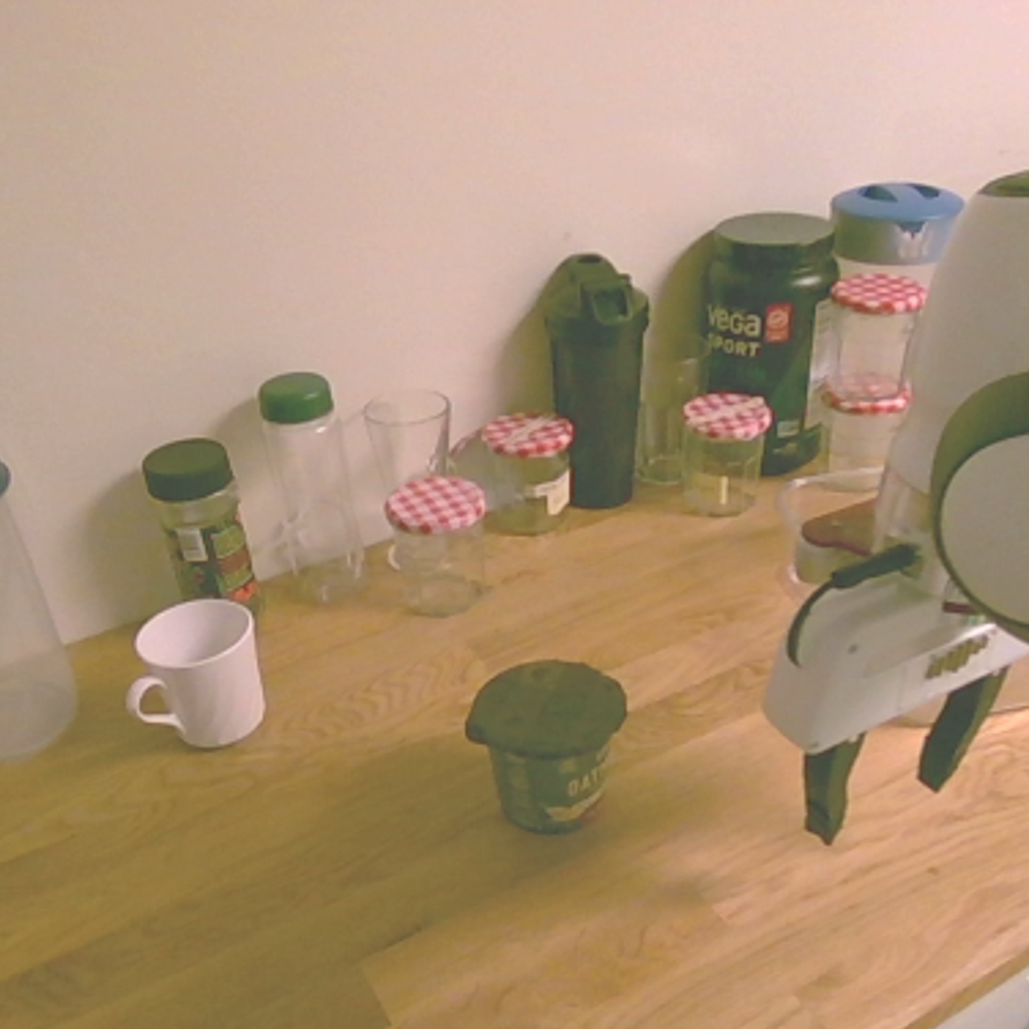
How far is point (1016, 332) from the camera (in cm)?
42.2
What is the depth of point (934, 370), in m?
0.455
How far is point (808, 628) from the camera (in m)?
0.490
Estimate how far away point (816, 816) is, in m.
0.612
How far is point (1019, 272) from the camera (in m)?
0.413
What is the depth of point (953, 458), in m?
0.376
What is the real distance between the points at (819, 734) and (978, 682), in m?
0.136
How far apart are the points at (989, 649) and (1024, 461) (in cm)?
23.4
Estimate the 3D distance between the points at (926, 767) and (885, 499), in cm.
21.4
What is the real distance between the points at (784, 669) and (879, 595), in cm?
5.6
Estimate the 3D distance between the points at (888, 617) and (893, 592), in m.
0.016
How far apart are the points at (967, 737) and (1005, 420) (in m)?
0.305
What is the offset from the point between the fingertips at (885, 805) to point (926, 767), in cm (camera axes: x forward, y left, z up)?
1.7, -3.1, 2.1
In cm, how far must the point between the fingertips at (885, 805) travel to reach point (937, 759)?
4.3
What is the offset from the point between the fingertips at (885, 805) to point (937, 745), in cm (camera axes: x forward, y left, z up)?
0.4, -3.2, 3.5
